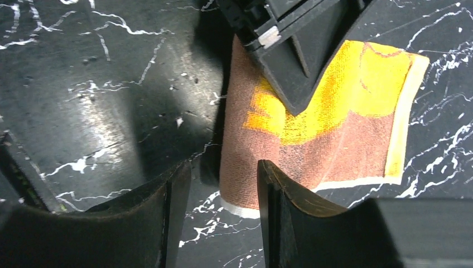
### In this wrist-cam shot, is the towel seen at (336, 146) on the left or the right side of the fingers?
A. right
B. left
A

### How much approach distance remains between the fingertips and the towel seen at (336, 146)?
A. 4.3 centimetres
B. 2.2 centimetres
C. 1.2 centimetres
A

